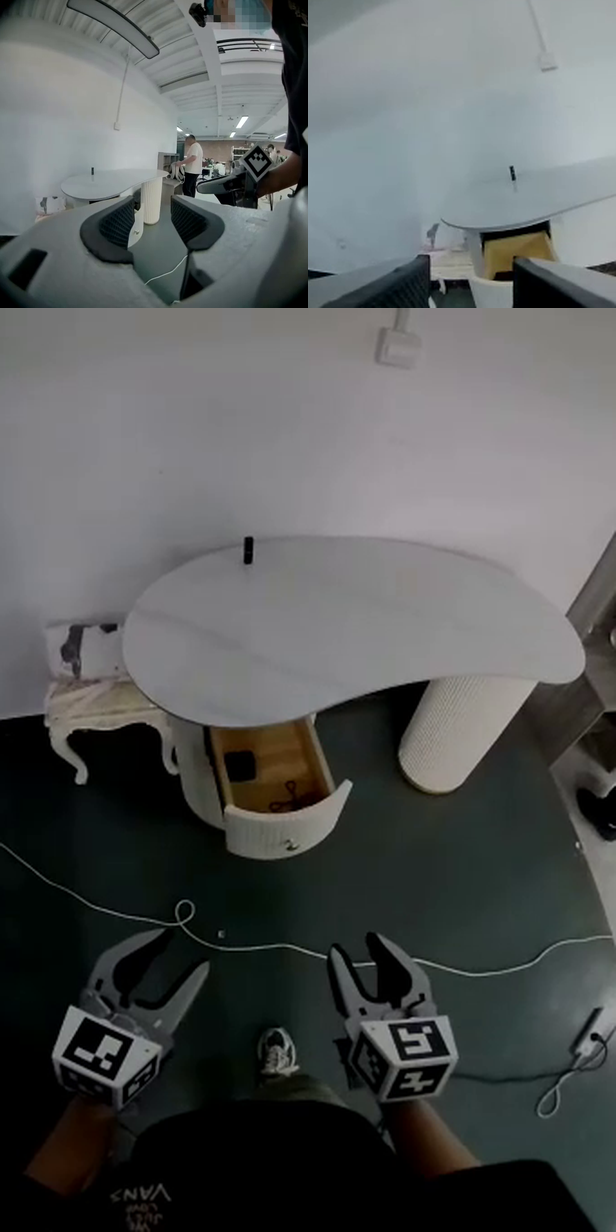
Between the surface at (419, 53) and the surface at (327, 236), the distance is 157 cm.
The surface at (333, 42) is at a depth of 128 cm.
Measured from the camera, the surface at (419, 53) is 116 cm away.
The surface at (327, 236) sits 147 cm from the camera.
Looking at the surface at (370, 166) and the surface at (611, 163), the one further back is the surface at (370, 166).
